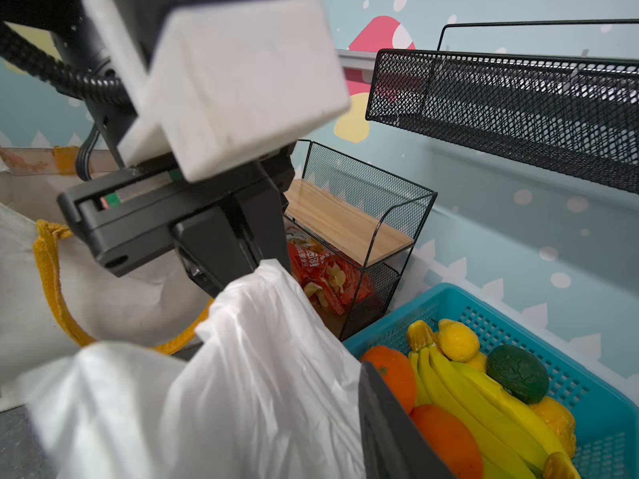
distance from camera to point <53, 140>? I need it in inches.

21.9 in.

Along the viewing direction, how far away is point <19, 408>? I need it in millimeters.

274 mm.

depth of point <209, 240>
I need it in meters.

0.101 m.

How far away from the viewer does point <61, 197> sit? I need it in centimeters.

8.7 cm.

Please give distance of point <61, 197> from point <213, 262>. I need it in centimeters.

5.6 cm.

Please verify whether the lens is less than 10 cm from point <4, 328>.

No.

